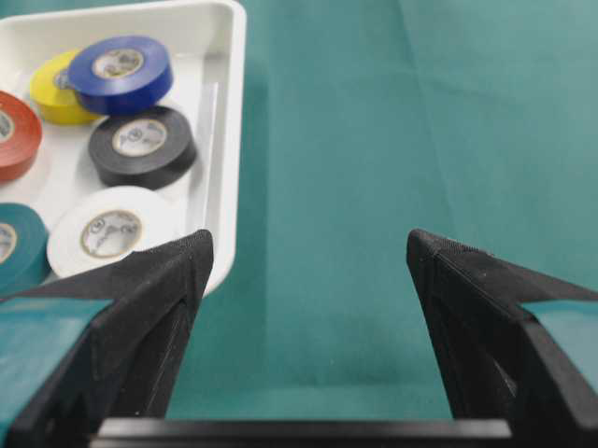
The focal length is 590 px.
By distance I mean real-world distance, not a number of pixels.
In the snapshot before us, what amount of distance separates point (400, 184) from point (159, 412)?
0.29 m

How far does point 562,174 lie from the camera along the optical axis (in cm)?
38.5

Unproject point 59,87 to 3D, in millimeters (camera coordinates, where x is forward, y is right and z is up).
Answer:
(454, -176, 102)

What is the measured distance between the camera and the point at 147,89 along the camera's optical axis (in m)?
0.42

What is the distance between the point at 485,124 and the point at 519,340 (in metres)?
0.36

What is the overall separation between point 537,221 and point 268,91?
0.22 metres

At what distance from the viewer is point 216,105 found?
0.46 meters

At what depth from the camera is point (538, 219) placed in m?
0.36

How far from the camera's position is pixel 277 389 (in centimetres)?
30.6

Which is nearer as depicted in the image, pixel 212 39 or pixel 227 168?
pixel 227 168

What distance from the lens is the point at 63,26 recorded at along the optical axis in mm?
491

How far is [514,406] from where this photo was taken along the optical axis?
9.2 cm

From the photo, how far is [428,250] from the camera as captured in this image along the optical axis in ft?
0.45

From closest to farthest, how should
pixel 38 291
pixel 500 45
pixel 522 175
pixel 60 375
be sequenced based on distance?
1. pixel 60 375
2. pixel 38 291
3. pixel 522 175
4. pixel 500 45

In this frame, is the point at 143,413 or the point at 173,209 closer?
the point at 143,413

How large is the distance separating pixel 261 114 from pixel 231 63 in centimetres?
4.6

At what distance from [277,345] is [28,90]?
32.1 centimetres

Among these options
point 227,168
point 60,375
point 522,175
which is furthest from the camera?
point 522,175

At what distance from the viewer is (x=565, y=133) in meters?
0.41

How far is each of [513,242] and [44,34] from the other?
403 mm

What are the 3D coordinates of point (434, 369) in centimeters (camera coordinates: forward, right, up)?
(30.6, 7.4, -7.7)

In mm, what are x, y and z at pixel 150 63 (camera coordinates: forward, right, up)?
(433, -101, 115)

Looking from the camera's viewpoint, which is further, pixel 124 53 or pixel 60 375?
pixel 124 53
